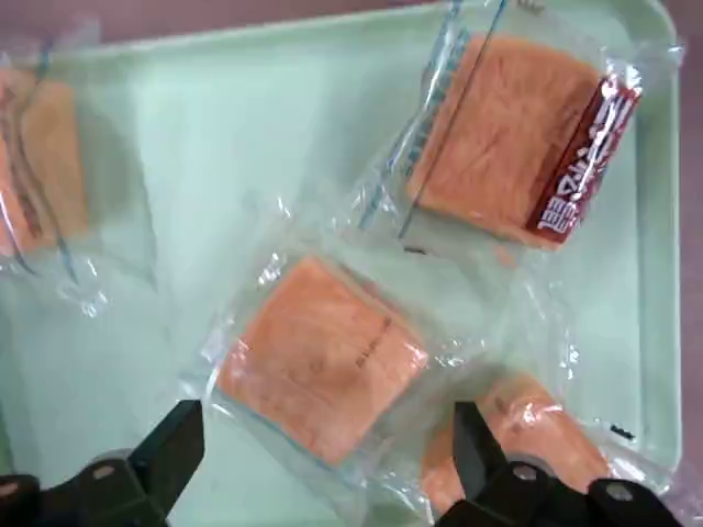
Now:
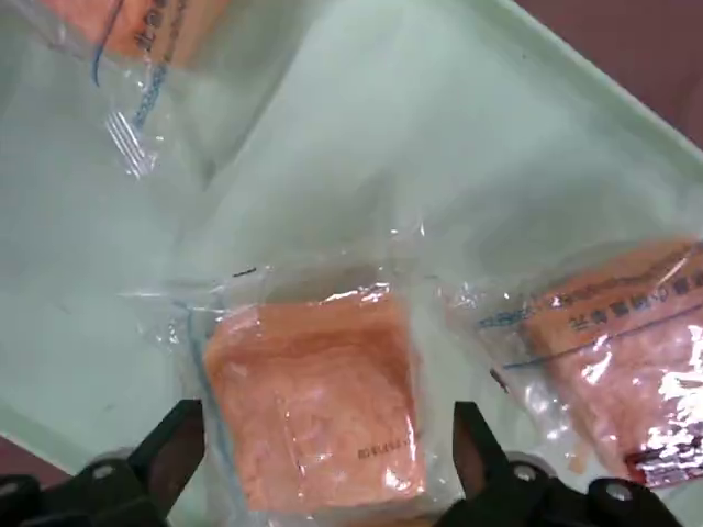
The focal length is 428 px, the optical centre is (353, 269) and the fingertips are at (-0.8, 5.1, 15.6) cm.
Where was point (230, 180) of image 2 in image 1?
[167, 271]
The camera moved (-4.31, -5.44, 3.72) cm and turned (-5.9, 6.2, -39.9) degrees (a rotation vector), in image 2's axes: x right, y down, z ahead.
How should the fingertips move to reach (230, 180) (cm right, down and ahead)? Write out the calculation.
In image 1: (167, 271)
Lens distortion: small
With the camera's turn undone = (167, 271) rotated by (5.9, -6.2, 39.9) degrees = (170, 84)
Shift in y = 84 - 180 = -96 px
Pixels from centre = 84 - 269 = -185 px
Depth = (focal length · move down - pixels from centre · move ahead) / shift = (428 · (-5.44) - (-185) · 3.72) / (-96) = (-2328.32 - (-688.2)) / (-96) = -1640.12 / (-96) = 17.1 cm
Right of the camera = (x - centre x) · depth / focal length = (230 - 353) · 17.1 / 428 = -4.9 cm
Down from the camera = (y - centre y) · depth / focal length = (180 - 269) · 17.1 / 428 = -3.6 cm
From the fingertips = (right, down, depth) - fingertips = (-4.9, -3.6, 17.1) - (-0.8, 5.1, 15.6) = (-4.1, -8.7, 1.5) cm
Between the fingers? no
